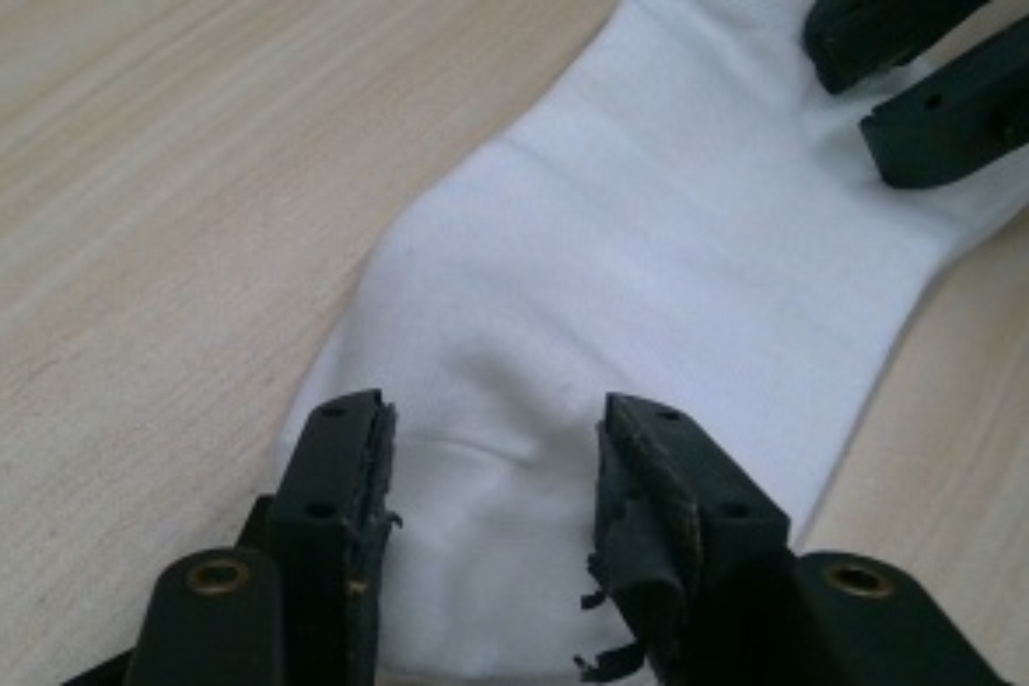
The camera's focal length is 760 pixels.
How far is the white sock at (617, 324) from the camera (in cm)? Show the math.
Actual size ≈ 8.5 cm
Edge pixels: (429, 193), (828, 471)
Apparent size = sqrt((828 - 429)^2 + (471 - 193)^2) = 486 px
Depth = focal length * actual size / apparent size = 760 * 8.5 / 486 = 13.3 cm
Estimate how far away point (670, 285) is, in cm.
13.4
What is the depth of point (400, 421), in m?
0.104
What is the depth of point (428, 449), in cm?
10.2
